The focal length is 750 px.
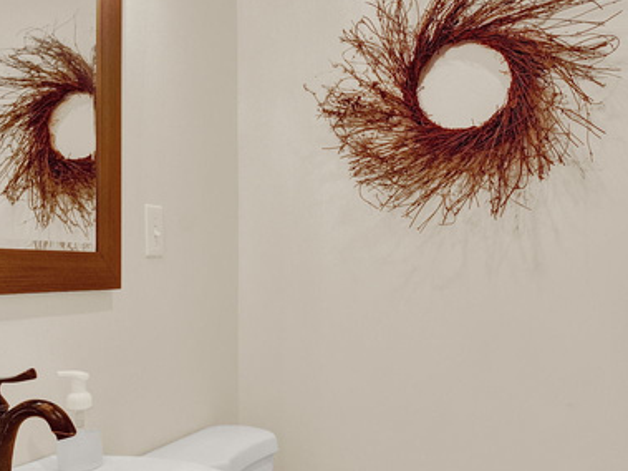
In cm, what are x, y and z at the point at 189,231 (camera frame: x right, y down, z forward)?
(-30, -1, 174)

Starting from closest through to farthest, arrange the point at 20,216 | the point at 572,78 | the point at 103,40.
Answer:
the point at 20,216 → the point at 103,40 → the point at 572,78

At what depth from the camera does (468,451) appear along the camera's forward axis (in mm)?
1767

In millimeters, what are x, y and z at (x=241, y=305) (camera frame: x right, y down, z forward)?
(-201, 191, 1976)

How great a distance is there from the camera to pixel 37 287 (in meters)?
1.22

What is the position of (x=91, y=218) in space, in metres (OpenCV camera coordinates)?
(-0.42, -0.03, 1.39)

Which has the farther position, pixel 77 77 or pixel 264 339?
pixel 264 339

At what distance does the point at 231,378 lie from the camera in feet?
6.34

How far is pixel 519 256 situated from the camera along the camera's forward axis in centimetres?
175

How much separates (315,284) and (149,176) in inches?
21.1

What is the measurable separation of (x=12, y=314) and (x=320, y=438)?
3.12 feet

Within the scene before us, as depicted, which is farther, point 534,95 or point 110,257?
point 534,95

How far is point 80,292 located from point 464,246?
896 mm

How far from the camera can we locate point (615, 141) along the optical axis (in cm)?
170

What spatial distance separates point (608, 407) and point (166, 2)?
4.31 ft

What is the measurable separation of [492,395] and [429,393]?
144 millimetres

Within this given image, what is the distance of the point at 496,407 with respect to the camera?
69.0 inches

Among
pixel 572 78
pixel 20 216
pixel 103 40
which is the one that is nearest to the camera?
pixel 20 216

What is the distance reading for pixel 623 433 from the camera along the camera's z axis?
1.66 metres

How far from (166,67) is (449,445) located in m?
1.09

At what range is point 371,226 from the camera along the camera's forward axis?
6.11 feet

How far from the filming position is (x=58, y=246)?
1296mm

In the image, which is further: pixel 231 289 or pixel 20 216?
pixel 231 289
